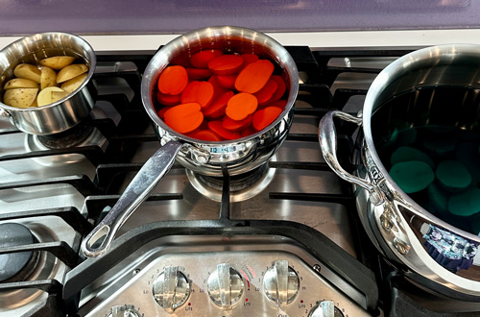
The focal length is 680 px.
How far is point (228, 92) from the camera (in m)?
0.888
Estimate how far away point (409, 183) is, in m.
0.821
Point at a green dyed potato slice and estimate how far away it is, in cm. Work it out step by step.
Pixel: (412, 176)
Endpoints: (390, 174), (434, 177)
Apparent size = √((434 - 390)² + (177 - 174)²) = 44 px
Real size ≈ 5.4 cm
Depth = focal length · real size / apparent size = 680 · 5.4 / 44 = 83.5 cm
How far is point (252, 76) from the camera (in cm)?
88.5
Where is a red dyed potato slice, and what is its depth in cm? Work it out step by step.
Pixel: (184, 117)
Endpoints: (164, 120), (203, 113)
Apparent size = √((203 - 164)² + (120 - 113)²) = 40 px
Real size ≈ 4.9 cm
Depth = focal length · real size / apparent size = 680 · 4.9 / 40 = 83.3 cm
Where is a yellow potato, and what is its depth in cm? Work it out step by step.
Pixel: (57, 61)
Endpoints: (40, 63), (74, 60)
Apparent size = √((74 - 40)² + (63 - 60)²) = 34 px
Real size ≈ 4.8 cm
Depth = focal length · real size / apparent size = 680 · 4.8 / 34 = 96.0 cm
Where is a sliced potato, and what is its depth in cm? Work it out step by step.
Pixel: (20, 97)
Endpoints: (3, 99), (36, 95)
Apparent size = √((36 - 3)² + (99 - 95)²) = 33 px
Real size ≈ 4.5 cm
Depth = focal length · real size / apparent size = 680 · 4.5 / 33 = 92.7 cm
